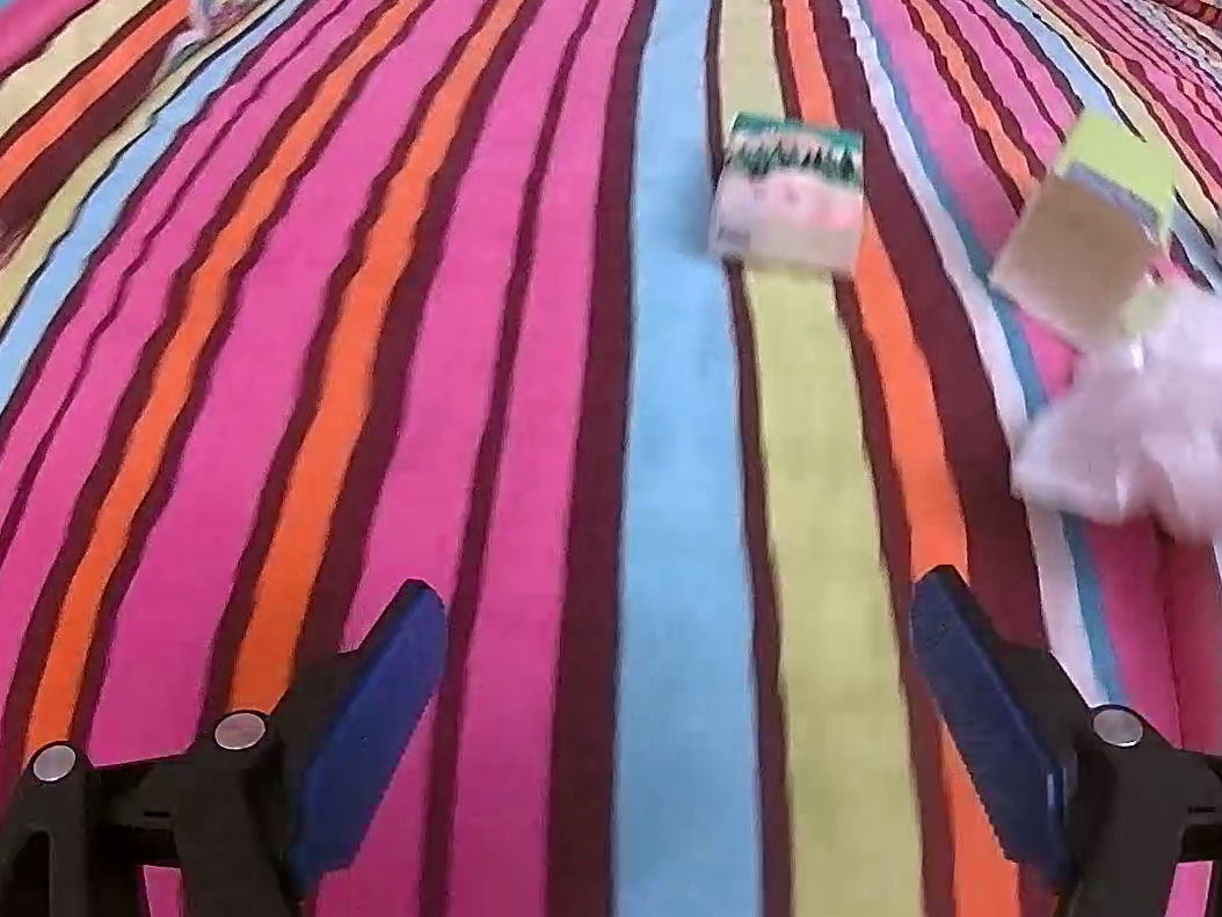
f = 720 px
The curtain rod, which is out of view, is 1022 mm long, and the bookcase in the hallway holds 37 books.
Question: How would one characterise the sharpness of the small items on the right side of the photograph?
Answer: The small items on the right appear blurred, with little legible detail.

Question: Depth estimate for the striped bedspread at [445, 351], please.
Answer: approx. 215 millimeters

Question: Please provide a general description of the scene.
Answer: A brightly striped fabric in pink, orange, maroon, blue and yellow fills most of the view. Two small box-like items and a pale, crumpled, plastic-like item lie towards the upper right. The two blue-padded jaws of a gripper are visible in the foreground.

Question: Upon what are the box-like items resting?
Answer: A multicoloured striped fabric

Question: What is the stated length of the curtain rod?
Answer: 1022 mm

Question: Would the small green-and-white box at [787, 191] make it through a 40 millimeters-wide passage? Return a boolean.
Answer: false

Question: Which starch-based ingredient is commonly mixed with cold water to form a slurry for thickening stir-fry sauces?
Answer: Cornflour (cornstarch)

